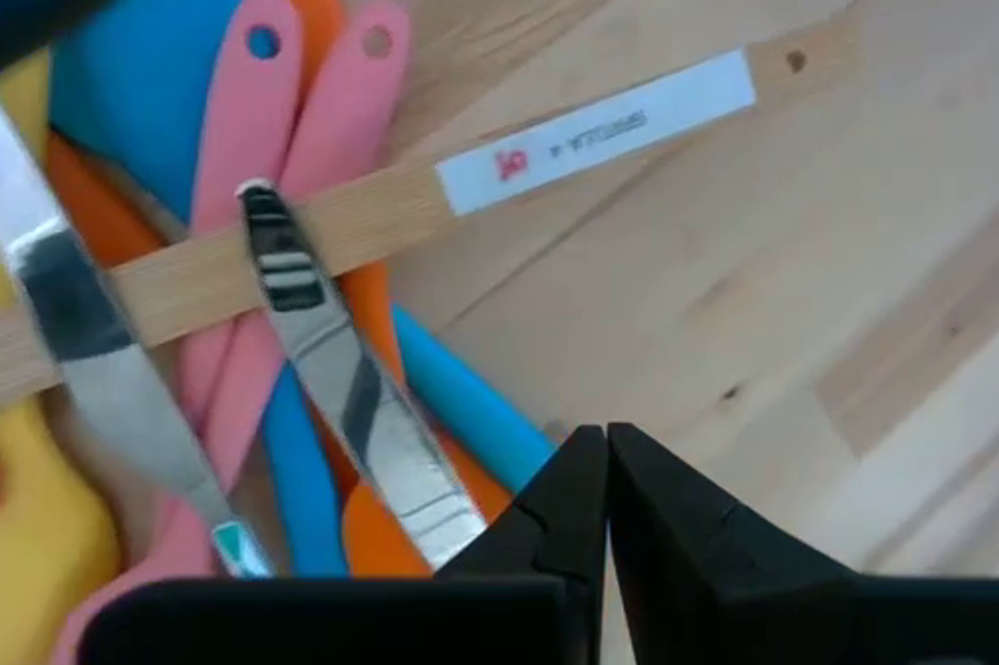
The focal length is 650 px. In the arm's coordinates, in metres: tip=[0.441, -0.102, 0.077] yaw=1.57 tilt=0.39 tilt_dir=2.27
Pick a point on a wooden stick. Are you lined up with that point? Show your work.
Wooden stick: pixel (312, 223)
Where the gripper would land: (499, 378)
Offset right in the picture ≈ -0.049 m
Offset up in the picture ≈ 0.042 m
Picture right, in the arm's axes = (cos(yaw), sin(yaw)) = (cos(1.57), sin(1.57)) = (0.001, 1.000)
Picture up, in the arm's axes = (-sin(yaw), cos(yaw)) = (-1.000, 0.001)
Move = offset right × picture right + offset up × picture up = -0.049 × (0.001, 1.000) + 0.042 × (-1.000, 0.001) = (-0.042, -0.049) m
Goal = tip + move = (0.441, -0.102) + (-0.042, -0.049) = (0.399, -0.151) m
Distance to move = √((-0.042)² + (-0.049)²) = 0.065 m
Lined up (within 0.02 m)? 0.065 ≥ 0.02, so no
